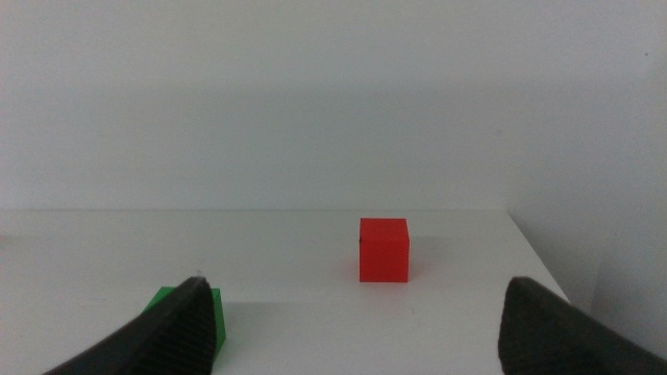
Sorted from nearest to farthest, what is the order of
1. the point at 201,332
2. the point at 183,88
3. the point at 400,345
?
1. the point at 201,332
2. the point at 400,345
3. the point at 183,88

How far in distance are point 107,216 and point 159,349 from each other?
0.63 m

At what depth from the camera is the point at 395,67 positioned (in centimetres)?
59.5

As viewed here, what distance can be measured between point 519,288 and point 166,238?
21.25 inches

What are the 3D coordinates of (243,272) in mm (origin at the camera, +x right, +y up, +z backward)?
(-90, -90, -509)

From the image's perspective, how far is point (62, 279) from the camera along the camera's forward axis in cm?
50.0

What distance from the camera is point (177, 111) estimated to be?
62.9 cm

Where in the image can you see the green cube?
(217, 316)

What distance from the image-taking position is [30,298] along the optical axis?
46.9 centimetres

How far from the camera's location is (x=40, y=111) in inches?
25.10

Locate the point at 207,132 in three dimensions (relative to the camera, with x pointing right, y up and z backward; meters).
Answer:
(-0.161, 0.077, -0.637)

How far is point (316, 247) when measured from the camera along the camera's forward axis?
0.56m

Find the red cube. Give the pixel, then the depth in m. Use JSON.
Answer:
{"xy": [384, 250], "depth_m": 0.467}

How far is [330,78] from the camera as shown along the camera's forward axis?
0.60 meters

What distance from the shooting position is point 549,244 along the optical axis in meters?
0.67

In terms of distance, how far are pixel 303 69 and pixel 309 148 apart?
105 millimetres

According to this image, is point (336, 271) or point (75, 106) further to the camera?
point (75, 106)

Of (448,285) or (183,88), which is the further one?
(183,88)

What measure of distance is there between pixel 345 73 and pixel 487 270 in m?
0.29
